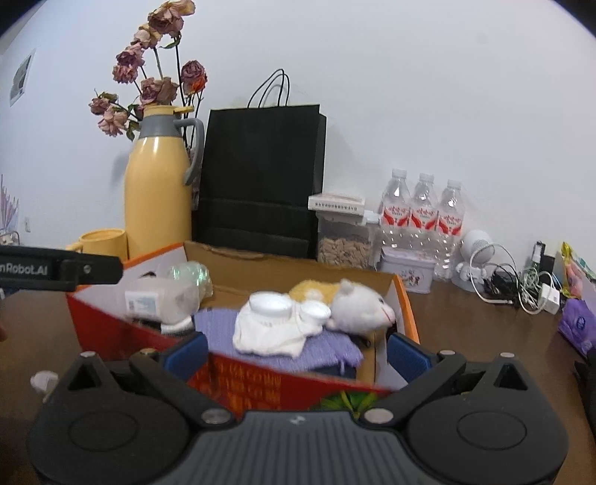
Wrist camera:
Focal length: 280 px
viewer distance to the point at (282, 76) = 0.545 metres.
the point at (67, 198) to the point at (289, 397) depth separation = 0.665 metres.
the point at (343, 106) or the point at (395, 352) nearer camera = The point at (395, 352).
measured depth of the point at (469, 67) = 0.429 metres.
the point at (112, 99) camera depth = 0.494 metres.
